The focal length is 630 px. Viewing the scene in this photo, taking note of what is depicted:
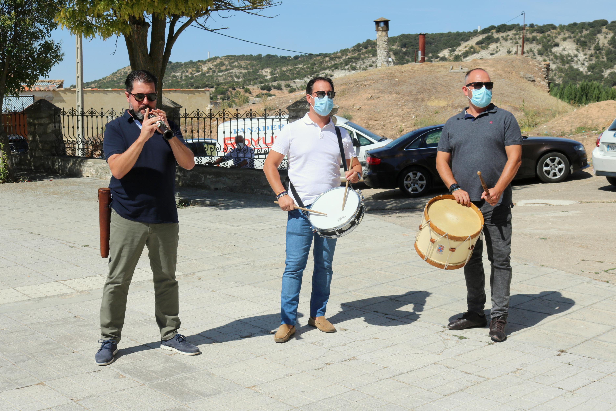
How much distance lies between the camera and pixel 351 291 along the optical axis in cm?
648

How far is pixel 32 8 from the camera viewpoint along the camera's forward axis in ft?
55.1

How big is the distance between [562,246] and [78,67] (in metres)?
20.3

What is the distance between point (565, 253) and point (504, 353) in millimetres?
3839

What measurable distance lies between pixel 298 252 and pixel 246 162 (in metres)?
10.7

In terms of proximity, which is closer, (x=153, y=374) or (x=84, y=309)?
(x=153, y=374)

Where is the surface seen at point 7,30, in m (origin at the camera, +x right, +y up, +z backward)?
(-7.92, 4.61, -16.65)

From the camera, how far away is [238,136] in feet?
52.2

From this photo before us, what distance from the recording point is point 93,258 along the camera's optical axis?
26.3ft

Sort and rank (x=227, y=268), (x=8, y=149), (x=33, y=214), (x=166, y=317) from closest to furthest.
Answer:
(x=166, y=317)
(x=227, y=268)
(x=33, y=214)
(x=8, y=149)

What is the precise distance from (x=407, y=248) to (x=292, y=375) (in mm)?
4546

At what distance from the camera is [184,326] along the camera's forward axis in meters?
5.34

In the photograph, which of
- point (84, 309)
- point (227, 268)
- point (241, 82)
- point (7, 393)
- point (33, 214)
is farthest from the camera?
point (241, 82)

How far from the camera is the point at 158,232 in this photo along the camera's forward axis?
14.8 ft

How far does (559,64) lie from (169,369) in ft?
269

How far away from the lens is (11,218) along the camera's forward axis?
35.9 ft

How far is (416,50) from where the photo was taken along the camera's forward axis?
50.0m

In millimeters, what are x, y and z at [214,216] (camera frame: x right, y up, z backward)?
(-1689, -197, -11447)

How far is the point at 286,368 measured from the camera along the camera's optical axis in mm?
4430

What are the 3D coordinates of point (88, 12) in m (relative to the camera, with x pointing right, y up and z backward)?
(-3.98, 3.50, -11.48)

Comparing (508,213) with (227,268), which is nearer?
(508,213)

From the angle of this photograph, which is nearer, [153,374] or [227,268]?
[153,374]

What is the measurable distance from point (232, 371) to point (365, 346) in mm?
1096
